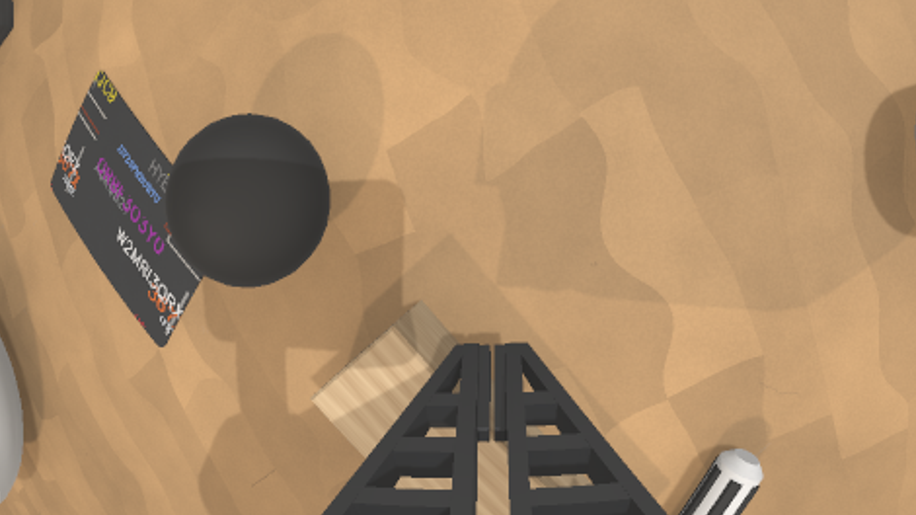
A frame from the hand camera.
(1) Which of the ball located at (248, 199) and the card located at (123, 209) is closer to the fingertips?
Solution: The ball is the closer one.
(2) Looking down from my wrist, is the screwdriver located at (710, 512) off to my left? (yes/no)
Solution: no
(3) What vertical correction in the tool frame aligns the tool tip with the screwdriver located at (710, 512)?
Solution: It's 43 mm down.
